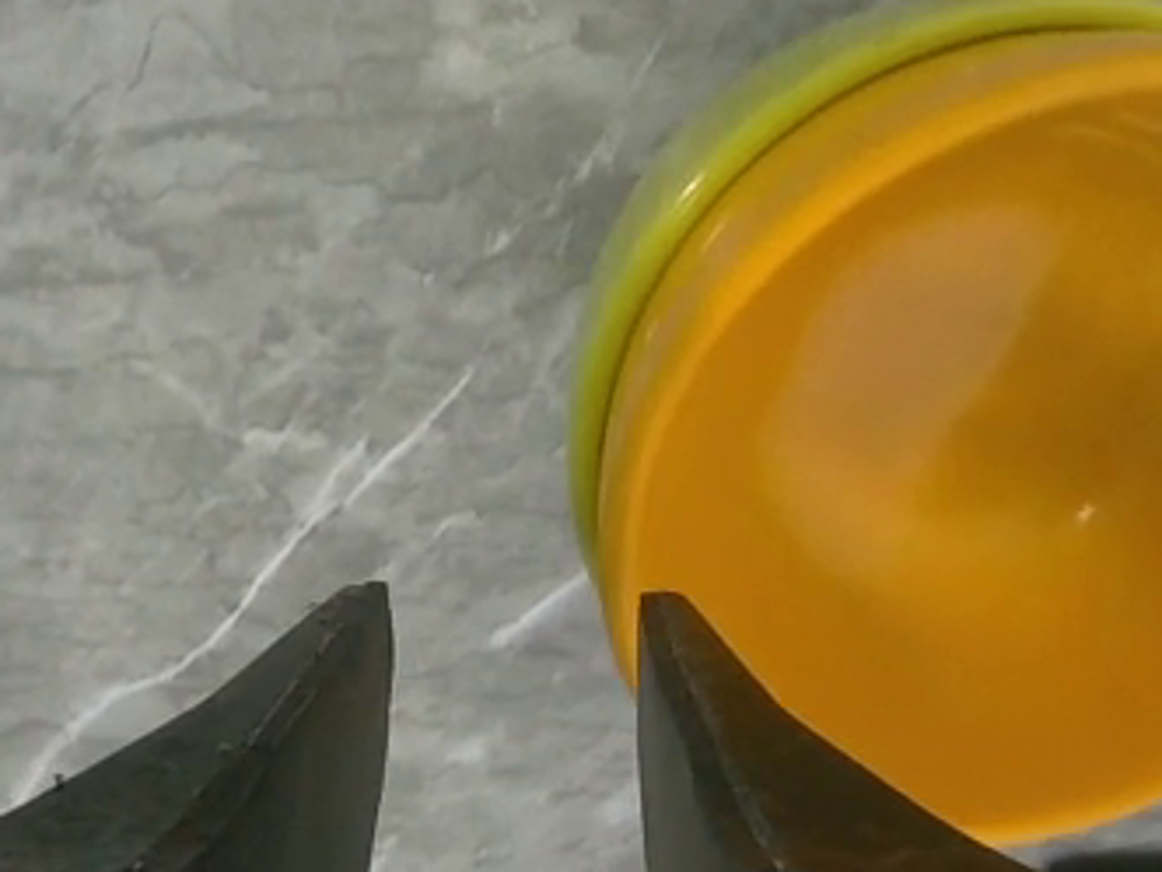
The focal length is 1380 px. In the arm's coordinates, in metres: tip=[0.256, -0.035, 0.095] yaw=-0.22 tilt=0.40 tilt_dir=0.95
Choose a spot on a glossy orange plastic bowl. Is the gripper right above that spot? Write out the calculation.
Glossy orange plastic bowl: pixel (1072, 439)
Going straight down, the gripper lands at: (443, 309)
Error right in the image: about 0.093 m
Error up in the image: about -0.013 m
Image right, in the arm's axes = (cos(yaw), sin(yaw)) = (cos(-0.22), sin(-0.22)) = (0.976, -0.218)
Image up, in the arm's axes = (-sin(yaw), cos(yaw)) = (0.218, 0.976)
Move = error right * image right + error up * image up = 0.093 * (0.976, -0.218) + (-0.013) * (0.218, 0.976) = (0.088, -0.033) m
Goal = tip + move = (0.256, -0.035) + (0.088, -0.033) = (0.344, -0.068) m
Length of the move = sqrt(0.088^2 + (-0.033)^2) = 0.094 m
Lined up (within 0.02 m)? 0.094 >= 0.02, so no
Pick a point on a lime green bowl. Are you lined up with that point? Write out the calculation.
Lime green bowl: pixel (610, 337)
Going straight down, the gripper lands at: (443, 309)
Error right in the image: about 0.016 m
Error up in the image: about 0.019 m (as if seen from straight overhead; perspective puts the point's pixel below the landing spot)
Image right, in the arm's axes = (cos(yaw), sin(yaw)) = (cos(-0.22), sin(-0.22)) = (0.976, -0.218)
Image up, in the arm's axes = (-sin(yaw), cos(yaw)) = (0.218, 0.976)
Move = error right * image right + error up * image up = 0.016 * (0.976, -0.218) + 0.019 * (0.218, 0.976) = (0.020, 0.015) m
Goal = tip + move = (0.256, -0.035) + (0.020, 0.015) = (0.276, -0.020) m
Length of the move = sqrt(0.020^2 + 0.015^2) = 0.025 m
Lined up (within 0.02 m)? 0.025 >= 0.02, so no
